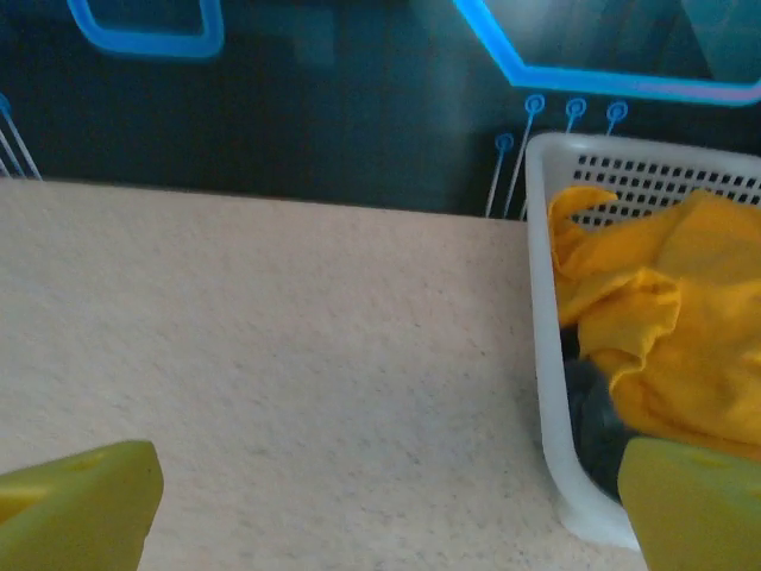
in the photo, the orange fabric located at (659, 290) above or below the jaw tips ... above
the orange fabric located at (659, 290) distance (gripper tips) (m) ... 0.240
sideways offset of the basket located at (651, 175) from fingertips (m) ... right: 0.232
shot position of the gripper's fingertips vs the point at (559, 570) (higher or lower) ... higher
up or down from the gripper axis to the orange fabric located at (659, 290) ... down
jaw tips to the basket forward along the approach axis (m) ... 0.340
